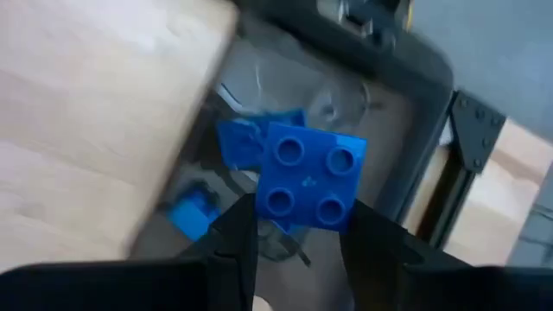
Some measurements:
Operator: How far back from the lens is the spot at pixel x=87, y=217? No need to be exact.
Robot: 21 cm
Operator: i need the depth for the blue four-stud block at x=307, y=185
No need to be exact.
Robot: 9 cm
Operator: Of the spot at pixel x=10, y=198 and the spot at pixel x=300, y=206, which lies nearer to the camera?
Robot: The spot at pixel x=300, y=206
Operator: the depth at the spot at pixel x=270, y=101? No need to be exact.
Robot: 23 cm
